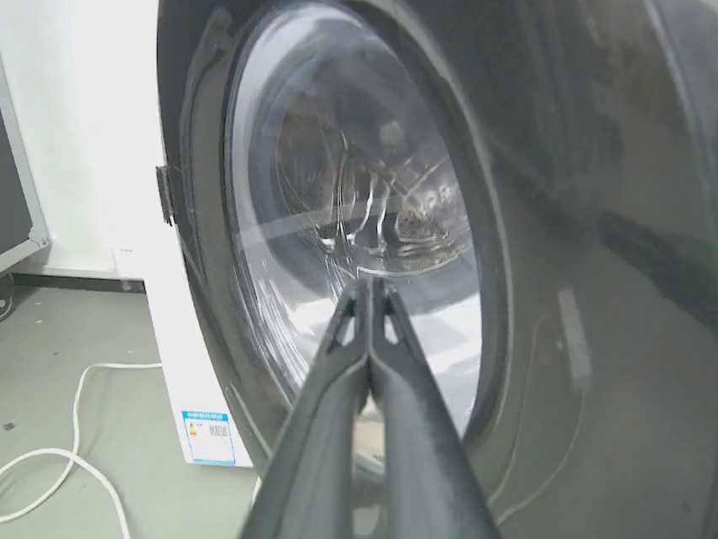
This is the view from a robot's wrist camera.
[request] Estimate the camera's range to the point at (142, 171). Report lengths in centimetres. Round it. Number only.
[reply] 45
[request] From where the camera stands, is the point at (14, 106) or the point at (91, 281) closer?
[reply] point at (14, 106)
[request] Identify whichever of the point at (185, 412) and the point at (22, 189) lies farther from the camera.
[reply] point at (22, 189)
[request] What's the camera depth reading for the point at (49, 213)? Report lengths in centimetres. Round it. Number only.
[reply] 111
[request] Estimate how far from the lens the point at (11, 206) is. Report lengths in centimetres. Round it. Number only.
[reply] 103
